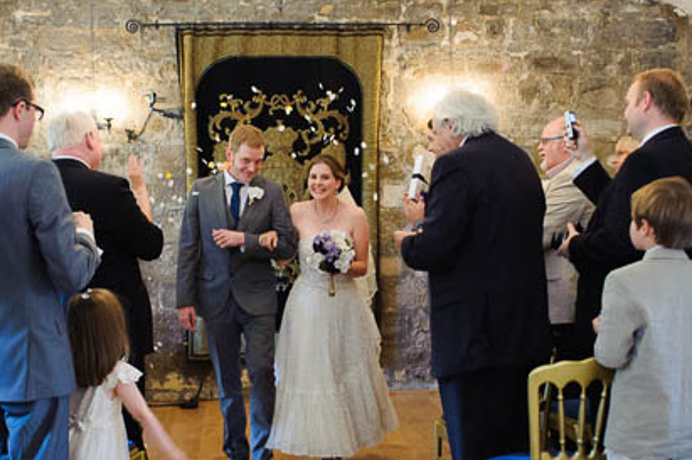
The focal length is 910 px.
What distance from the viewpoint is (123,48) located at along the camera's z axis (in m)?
6.75

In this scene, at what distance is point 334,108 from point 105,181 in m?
3.41

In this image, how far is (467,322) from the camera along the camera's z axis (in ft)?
10.8

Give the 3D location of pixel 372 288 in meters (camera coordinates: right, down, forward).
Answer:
(0.15, 0.35, 5.34)

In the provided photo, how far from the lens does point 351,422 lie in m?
4.45

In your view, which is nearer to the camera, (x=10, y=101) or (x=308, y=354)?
(x=10, y=101)

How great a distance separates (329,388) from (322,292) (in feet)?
1.53

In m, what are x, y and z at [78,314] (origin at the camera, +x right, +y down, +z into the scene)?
(-0.86, 0.27, 2.88)

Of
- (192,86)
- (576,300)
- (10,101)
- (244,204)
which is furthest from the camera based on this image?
(192,86)

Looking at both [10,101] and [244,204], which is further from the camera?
[244,204]

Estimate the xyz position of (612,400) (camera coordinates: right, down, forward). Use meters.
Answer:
(0.80, 0.51, 2.77)

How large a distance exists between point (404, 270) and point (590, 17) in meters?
2.39

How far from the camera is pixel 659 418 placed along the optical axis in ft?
8.74

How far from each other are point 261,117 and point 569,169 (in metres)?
3.24

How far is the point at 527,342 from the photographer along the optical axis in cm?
331

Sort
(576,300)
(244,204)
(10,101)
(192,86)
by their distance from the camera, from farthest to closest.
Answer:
(192,86) → (244,204) → (576,300) → (10,101)

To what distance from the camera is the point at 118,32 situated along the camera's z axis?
6.75 m

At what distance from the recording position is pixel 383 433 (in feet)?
15.1

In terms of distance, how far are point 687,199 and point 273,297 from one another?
2.26 meters

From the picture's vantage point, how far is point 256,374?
443 cm

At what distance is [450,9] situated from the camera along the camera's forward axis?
7.00m

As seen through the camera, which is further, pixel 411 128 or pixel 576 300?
pixel 411 128

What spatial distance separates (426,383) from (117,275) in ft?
12.3
